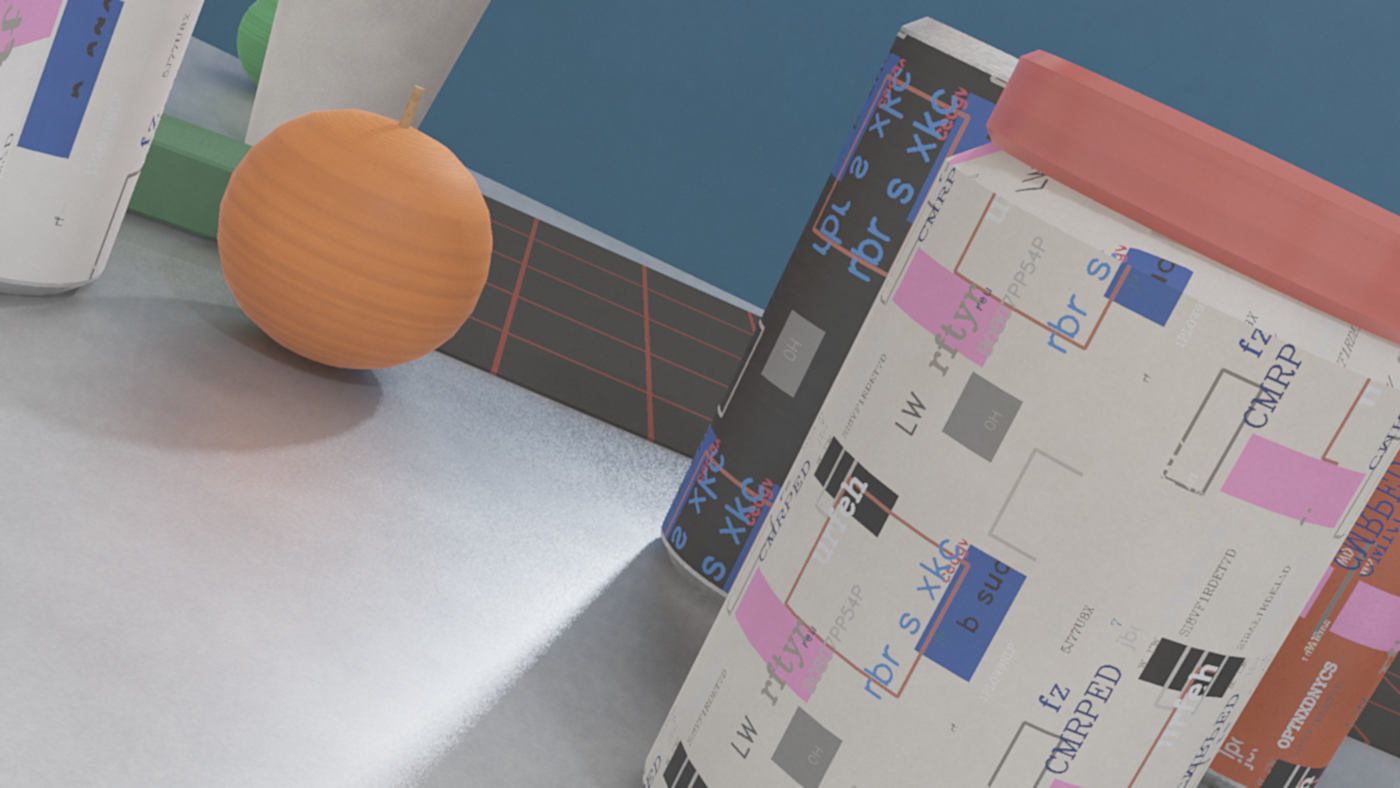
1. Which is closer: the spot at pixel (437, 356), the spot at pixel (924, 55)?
The spot at pixel (924, 55).
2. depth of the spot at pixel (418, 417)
400 mm.
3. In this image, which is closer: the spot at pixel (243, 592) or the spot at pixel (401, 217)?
The spot at pixel (243, 592).
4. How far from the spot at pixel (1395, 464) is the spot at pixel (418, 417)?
226 mm.
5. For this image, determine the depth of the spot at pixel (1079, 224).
220 mm.
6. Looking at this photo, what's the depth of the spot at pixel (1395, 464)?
381 mm.
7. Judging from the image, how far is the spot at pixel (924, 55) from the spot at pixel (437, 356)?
168 mm.
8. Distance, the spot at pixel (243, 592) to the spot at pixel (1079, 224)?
152 mm.
